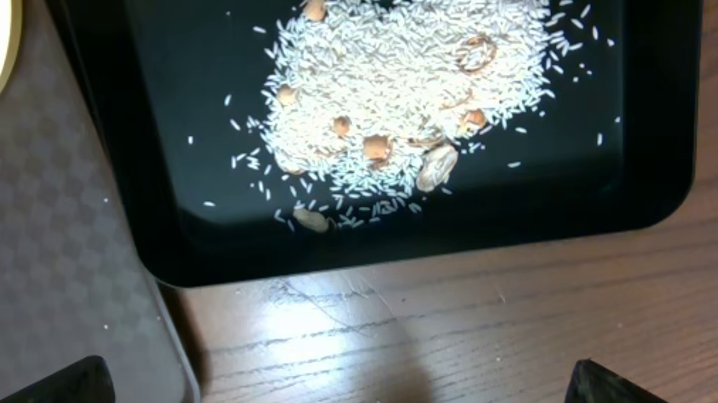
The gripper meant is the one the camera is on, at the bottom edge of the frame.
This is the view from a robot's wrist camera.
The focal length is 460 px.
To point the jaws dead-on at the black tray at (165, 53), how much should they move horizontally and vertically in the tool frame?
9 centimeters to the left, 6 centimeters up

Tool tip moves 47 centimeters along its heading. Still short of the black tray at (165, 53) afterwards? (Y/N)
N

